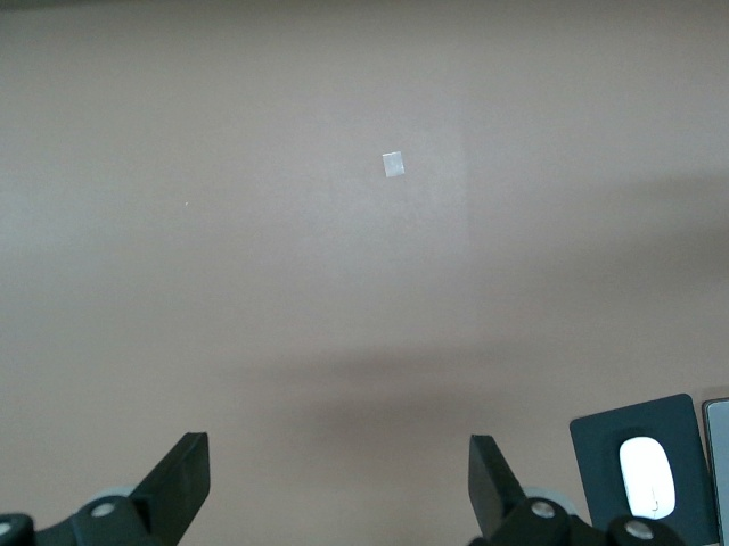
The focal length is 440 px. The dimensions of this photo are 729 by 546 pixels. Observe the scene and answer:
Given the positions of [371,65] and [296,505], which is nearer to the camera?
[371,65]

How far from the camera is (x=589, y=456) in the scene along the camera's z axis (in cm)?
58.0

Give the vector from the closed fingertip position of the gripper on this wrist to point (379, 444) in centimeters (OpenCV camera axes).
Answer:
(2.6, 16.1, 42.6)

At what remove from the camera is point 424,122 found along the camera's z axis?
0.56 metres

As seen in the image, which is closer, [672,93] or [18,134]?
[672,93]

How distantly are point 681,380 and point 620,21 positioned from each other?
1.527ft

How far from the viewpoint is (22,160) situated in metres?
0.59

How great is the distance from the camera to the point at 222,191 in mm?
582

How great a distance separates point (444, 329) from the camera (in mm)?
579

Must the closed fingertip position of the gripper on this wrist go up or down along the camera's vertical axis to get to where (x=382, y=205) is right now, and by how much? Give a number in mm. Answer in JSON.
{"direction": "up", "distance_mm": 157}

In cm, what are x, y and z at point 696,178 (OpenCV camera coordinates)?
(41.6, -12.7, 55.4)

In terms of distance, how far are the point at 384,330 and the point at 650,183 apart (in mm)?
389

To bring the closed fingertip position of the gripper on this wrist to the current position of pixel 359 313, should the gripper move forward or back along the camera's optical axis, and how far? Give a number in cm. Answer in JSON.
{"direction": "forward", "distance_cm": 41.8}

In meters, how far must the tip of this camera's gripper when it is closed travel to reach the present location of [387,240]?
0.43

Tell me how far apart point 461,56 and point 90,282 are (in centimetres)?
57.6

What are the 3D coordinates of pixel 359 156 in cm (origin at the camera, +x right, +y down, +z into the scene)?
(-1.1, -15.8, 57.2)

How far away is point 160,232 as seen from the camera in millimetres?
588

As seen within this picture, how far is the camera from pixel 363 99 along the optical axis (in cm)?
56.7

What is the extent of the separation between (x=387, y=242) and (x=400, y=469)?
30.4 centimetres

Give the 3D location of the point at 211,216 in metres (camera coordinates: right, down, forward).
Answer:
(-0.208, -0.081, 0.584)

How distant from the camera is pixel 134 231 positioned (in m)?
0.59

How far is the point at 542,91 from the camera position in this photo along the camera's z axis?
55.6 cm

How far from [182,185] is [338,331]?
0.930ft

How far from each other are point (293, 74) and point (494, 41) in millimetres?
260
